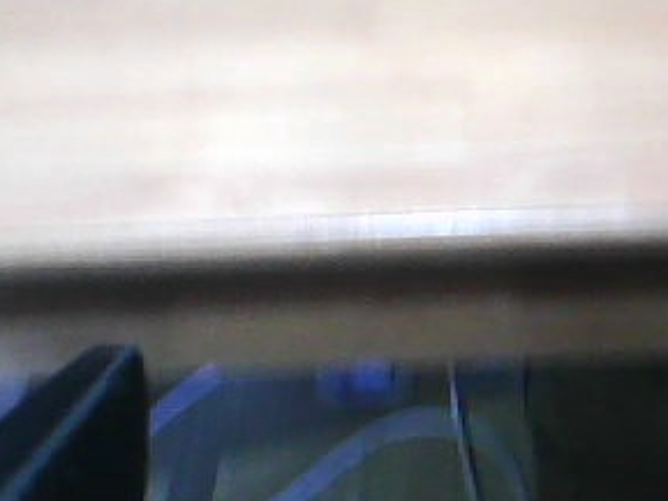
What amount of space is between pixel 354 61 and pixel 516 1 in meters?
0.10

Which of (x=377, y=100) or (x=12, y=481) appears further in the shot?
(x=377, y=100)

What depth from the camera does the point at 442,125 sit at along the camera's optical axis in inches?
21.37

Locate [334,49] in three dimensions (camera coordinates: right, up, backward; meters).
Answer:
(0.000, 0.105, -0.593)

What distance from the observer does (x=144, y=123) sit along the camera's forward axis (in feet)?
1.87

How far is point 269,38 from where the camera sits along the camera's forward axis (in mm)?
607

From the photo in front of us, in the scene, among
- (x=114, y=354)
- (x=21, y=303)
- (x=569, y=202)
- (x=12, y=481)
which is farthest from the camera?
(x=21, y=303)

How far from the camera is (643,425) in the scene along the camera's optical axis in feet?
4.03

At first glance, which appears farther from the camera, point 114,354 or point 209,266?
point 209,266

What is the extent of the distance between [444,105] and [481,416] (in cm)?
76.9

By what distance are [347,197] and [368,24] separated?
0.13 m

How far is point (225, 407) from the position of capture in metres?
1.34

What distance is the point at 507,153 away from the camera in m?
0.52

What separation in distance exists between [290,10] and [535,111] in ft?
0.52

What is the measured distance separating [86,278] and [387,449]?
2.415 ft

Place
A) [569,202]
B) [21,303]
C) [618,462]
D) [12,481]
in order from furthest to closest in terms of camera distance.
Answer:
[618,462]
[21,303]
[569,202]
[12,481]

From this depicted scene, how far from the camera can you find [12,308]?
1.918 ft

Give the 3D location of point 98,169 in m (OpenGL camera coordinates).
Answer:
(-0.110, 0.039, -0.552)

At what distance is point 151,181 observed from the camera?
0.54 metres

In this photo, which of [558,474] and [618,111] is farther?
[558,474]

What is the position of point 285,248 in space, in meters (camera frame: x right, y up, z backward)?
(-0.021, 0.001, -0.514)

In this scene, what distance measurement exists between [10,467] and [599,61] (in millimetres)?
505

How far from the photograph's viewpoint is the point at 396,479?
4.060 feet
